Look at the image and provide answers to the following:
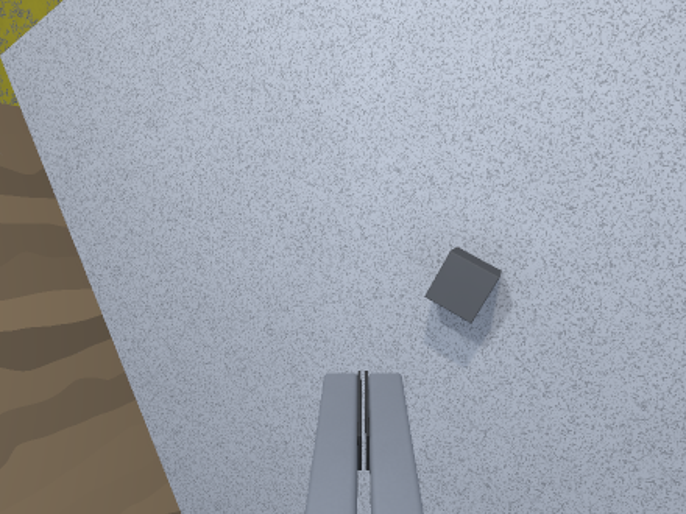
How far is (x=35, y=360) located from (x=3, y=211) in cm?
19.4

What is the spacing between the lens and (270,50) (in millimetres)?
410

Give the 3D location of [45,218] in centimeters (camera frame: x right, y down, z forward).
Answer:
(-40.3, -5.0, 62.5)

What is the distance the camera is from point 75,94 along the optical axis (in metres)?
0.497

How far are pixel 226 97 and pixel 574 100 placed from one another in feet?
0.966

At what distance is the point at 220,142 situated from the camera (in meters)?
0.438

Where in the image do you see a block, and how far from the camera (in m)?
(463, 284), 0.329 m

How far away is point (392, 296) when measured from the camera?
392 millimetres

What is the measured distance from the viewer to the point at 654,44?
1.010ft

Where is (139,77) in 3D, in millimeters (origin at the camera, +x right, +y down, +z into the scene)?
(-201, -177, 464)

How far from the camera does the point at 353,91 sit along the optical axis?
0.386 m

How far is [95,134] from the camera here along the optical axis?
49.3cm

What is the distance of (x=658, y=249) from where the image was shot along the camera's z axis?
31.6cm
